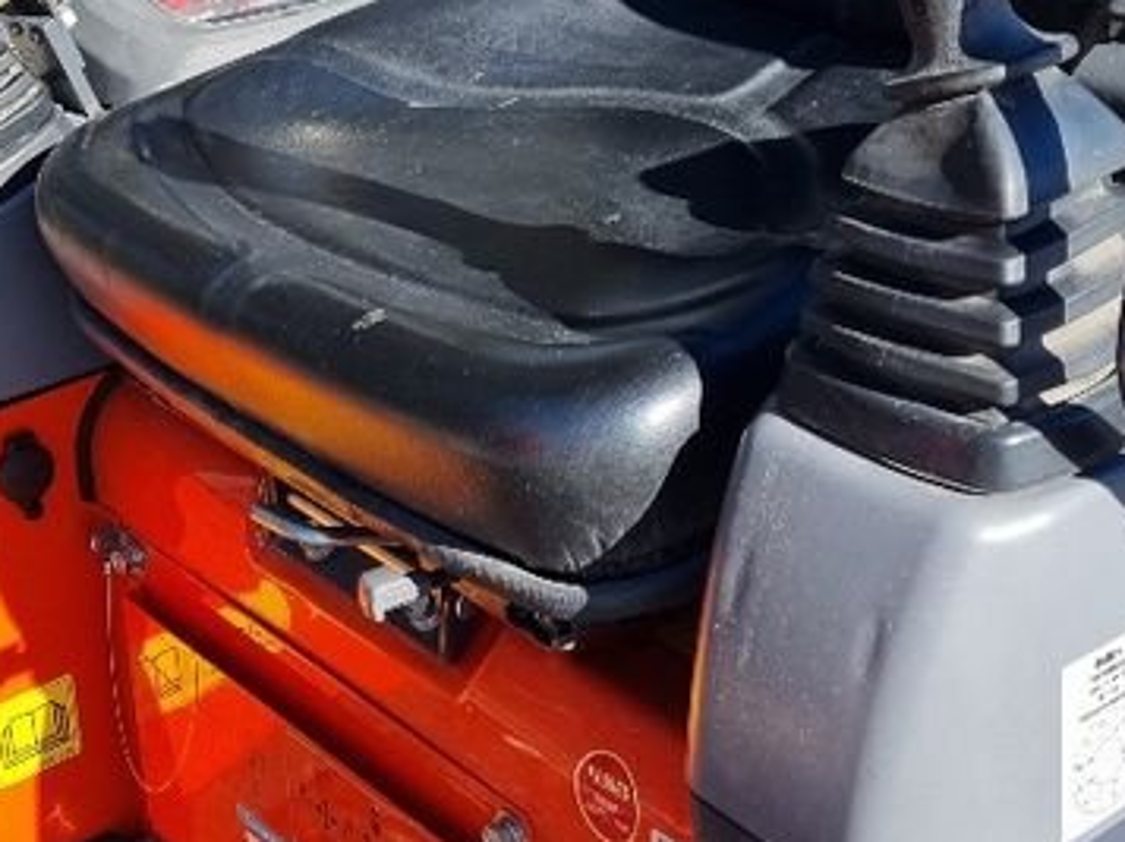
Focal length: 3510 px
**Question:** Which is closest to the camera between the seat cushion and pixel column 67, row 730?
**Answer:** seat cushion

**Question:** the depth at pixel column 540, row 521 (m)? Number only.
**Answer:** 1.47

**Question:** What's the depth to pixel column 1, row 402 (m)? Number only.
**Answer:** 1.93

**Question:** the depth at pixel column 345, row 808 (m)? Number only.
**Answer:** 1.75

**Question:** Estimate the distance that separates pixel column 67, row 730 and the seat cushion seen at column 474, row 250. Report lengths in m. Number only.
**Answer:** 0.51

